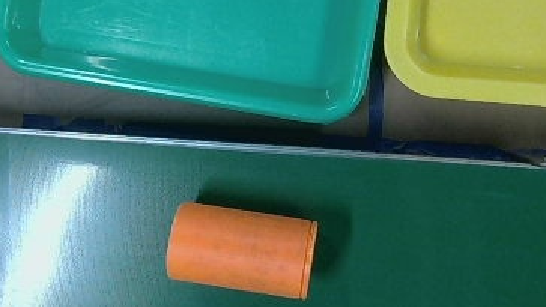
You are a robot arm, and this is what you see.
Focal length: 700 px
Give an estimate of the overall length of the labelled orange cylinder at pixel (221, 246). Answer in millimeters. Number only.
82
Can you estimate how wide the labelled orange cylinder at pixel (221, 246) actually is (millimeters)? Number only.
46
